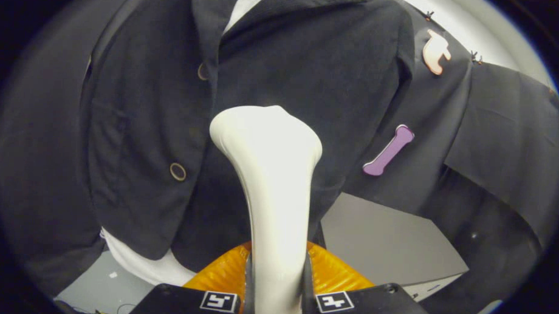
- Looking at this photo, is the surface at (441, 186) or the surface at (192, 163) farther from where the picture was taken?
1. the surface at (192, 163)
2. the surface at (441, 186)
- 2.
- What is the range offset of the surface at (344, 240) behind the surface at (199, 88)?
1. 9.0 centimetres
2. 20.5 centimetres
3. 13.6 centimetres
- 3.
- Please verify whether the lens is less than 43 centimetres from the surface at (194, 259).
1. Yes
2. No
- 1.
